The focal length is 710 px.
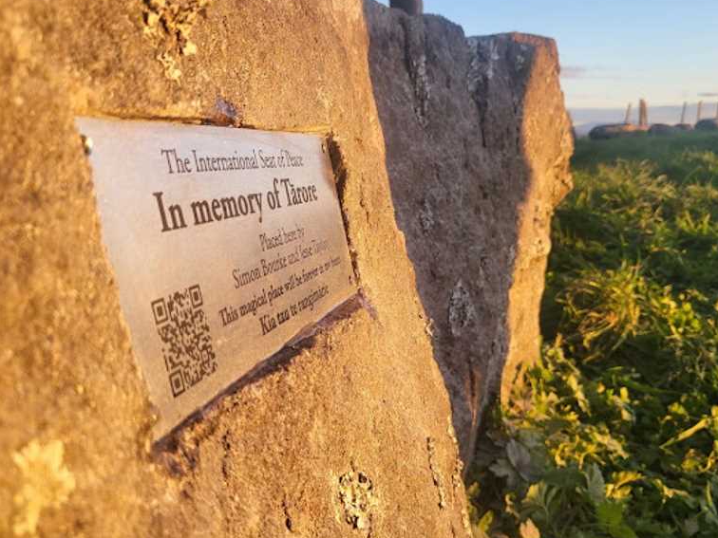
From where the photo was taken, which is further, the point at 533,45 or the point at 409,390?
the point at 533,45

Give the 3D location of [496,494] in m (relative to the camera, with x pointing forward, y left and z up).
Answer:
(2.87, -0.56, -0.92)

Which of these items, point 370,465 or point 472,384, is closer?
point 370,465

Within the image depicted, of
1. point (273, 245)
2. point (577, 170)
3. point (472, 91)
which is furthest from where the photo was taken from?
point (577, 170)

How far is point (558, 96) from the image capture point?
422 centimetres

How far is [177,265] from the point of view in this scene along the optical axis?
3.22 feet

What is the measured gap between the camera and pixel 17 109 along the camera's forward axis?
0.78 metres

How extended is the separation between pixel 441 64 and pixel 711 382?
2.32m

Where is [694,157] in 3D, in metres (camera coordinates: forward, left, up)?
(9.55, -4.50, 1.50)

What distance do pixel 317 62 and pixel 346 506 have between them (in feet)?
3.20

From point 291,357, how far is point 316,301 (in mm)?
210

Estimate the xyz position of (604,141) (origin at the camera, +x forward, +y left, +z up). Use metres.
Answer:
(13.41, -4.62, 2.39)

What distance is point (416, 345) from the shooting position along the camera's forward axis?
1.92m

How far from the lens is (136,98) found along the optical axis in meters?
0.99

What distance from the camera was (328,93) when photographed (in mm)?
1676

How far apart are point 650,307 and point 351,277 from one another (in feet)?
11.7

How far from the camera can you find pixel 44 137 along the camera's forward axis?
0.80m

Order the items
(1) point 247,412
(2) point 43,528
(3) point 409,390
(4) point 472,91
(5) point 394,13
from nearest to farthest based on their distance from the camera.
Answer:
(2) point 43,528 < (1) point 247,412 < (3) point 409,390 < (5) point 394,13 < (4) point 472,91

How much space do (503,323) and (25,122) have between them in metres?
2.89

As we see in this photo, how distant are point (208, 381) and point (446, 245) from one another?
1980mm

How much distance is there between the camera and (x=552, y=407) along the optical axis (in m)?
3.54

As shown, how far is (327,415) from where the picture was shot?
1303mm
